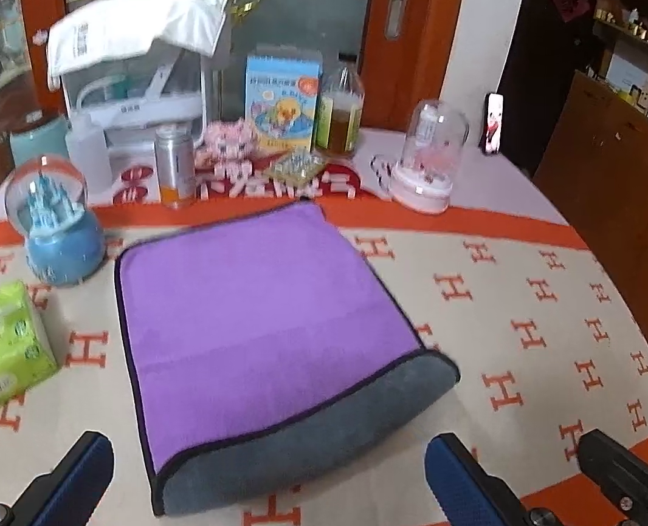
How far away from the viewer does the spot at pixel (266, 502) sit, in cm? 24.7 cm
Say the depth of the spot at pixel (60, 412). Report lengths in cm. 25.9 cm
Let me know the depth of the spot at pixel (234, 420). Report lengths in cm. 29.1 cm
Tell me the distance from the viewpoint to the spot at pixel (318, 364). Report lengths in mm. 348 mm
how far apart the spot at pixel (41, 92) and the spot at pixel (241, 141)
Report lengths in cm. 46.4 cm
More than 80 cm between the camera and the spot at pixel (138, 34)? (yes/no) no
